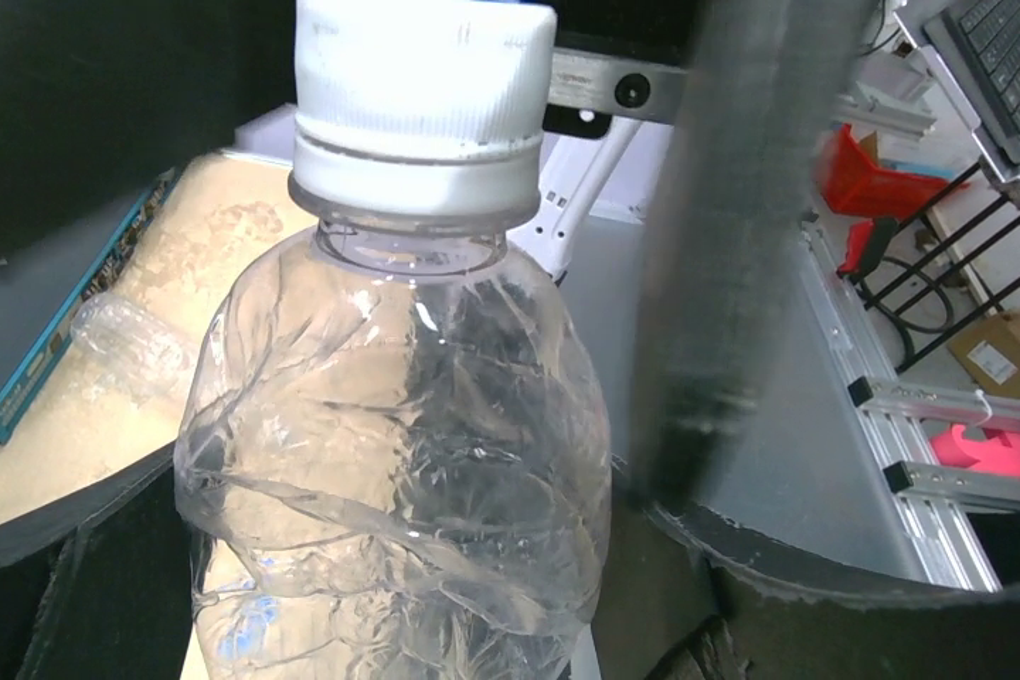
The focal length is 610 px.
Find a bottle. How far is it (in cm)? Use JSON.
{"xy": [391, 456], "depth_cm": 10.0}
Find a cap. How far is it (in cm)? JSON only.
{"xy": [421, 71], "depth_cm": 8.2}
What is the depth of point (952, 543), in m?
0.649
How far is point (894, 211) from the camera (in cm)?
239.9
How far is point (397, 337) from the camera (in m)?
0.099
